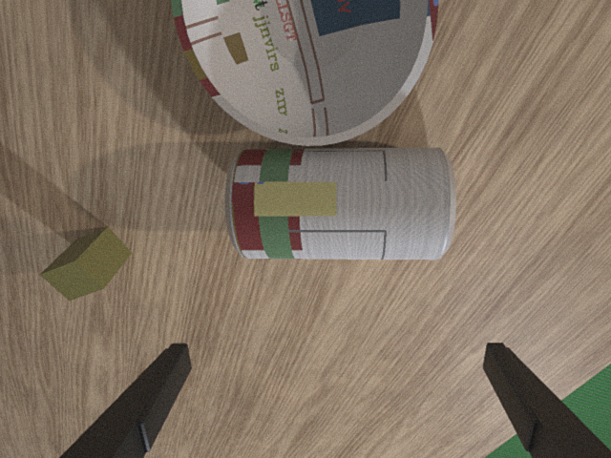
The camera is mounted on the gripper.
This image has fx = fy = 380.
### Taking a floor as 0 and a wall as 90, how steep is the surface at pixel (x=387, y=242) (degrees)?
8°.

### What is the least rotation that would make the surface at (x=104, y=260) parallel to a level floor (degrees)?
90°.

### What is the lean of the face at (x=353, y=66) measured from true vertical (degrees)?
55°.

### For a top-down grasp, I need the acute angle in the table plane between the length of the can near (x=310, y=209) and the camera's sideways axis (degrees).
4°.

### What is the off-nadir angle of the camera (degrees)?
35°.

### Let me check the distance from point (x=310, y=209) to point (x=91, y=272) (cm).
17.4 cm.

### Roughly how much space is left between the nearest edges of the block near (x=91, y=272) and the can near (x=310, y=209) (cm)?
11.3 cm.

